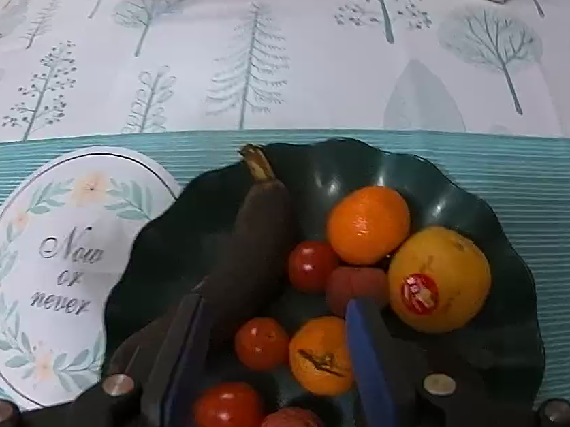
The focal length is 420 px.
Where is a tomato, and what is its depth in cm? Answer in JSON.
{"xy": [262, 342], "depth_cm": 19.2}
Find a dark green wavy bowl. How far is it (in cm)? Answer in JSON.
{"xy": [500, 342], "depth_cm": 18.2}
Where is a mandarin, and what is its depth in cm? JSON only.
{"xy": [321, 355], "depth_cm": 17.7}
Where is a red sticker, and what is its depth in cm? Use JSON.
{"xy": [419, 293], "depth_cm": 17.4}
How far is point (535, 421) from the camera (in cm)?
6.7
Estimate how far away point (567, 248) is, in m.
0.216
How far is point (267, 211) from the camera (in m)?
0.221
